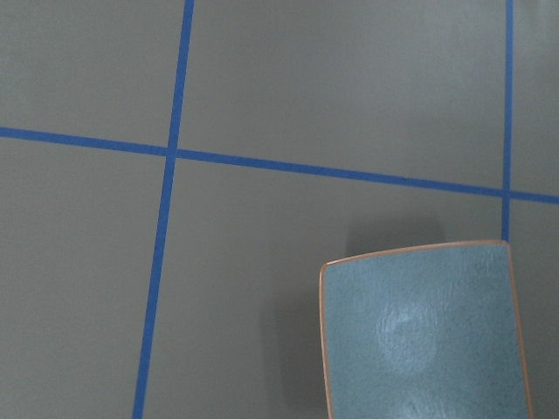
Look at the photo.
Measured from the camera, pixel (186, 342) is 421 millimeters away.
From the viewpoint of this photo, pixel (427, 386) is 406 millimeters away.
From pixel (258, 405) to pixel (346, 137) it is 311 millimeters.
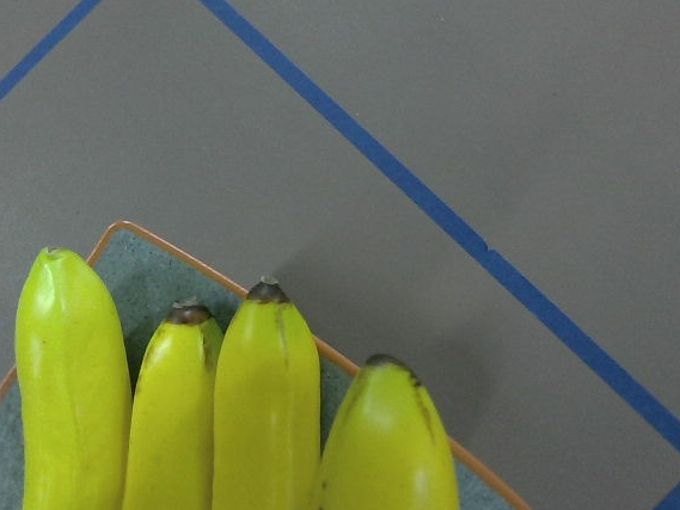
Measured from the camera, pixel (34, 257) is 315 millimeters away.
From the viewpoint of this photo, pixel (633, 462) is 246 millimeters away.
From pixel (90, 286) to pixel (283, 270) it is 99 millimeters.
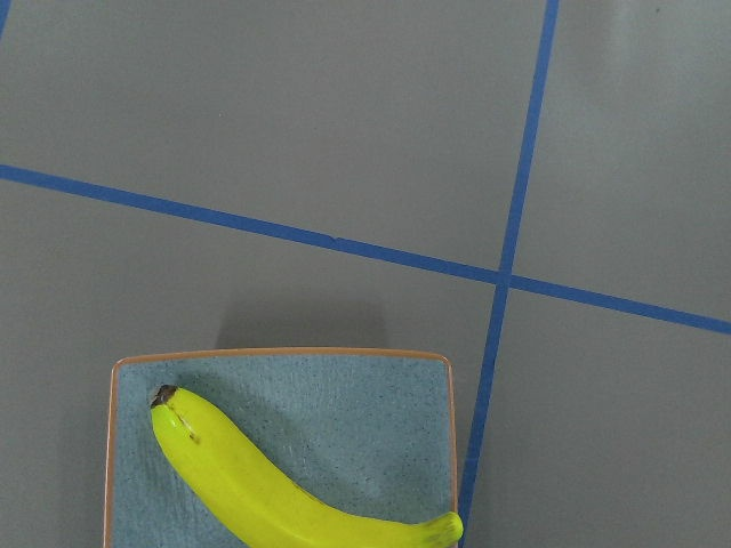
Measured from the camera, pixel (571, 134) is 427 millimeters away.
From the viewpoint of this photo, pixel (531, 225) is 419 millimeters away.
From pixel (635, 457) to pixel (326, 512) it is 255 millimeters.
